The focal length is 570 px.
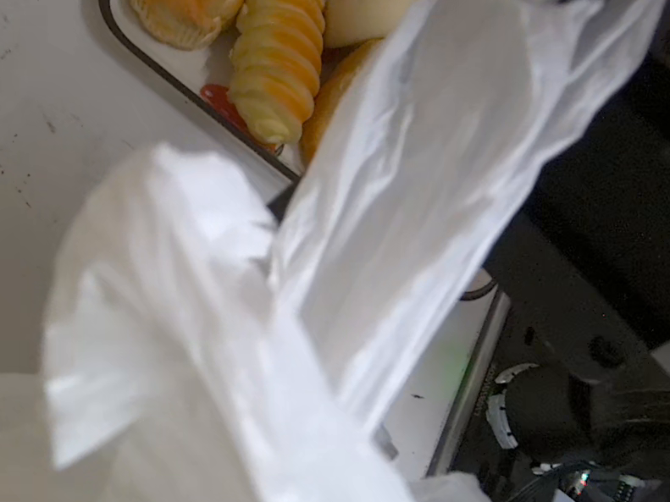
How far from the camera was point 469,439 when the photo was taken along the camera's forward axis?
427mm

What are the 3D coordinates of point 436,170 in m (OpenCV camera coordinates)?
(0.013, -0.010, 0.093)

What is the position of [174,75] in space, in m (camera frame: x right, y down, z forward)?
(-0.114, -0.116, 0.403)

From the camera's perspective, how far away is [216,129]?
0.416 m

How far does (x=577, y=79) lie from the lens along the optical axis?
104 mm

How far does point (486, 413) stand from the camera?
0.438 m

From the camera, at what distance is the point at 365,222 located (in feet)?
0.287

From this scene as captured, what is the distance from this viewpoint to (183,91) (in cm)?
40.6

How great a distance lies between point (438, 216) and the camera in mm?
89

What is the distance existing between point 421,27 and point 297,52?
33.4 centimetres

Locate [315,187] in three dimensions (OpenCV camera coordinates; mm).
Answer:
(-4, -8, 86)

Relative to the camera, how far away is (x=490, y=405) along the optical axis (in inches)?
17.14

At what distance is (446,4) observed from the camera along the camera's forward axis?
10.2 centimetres
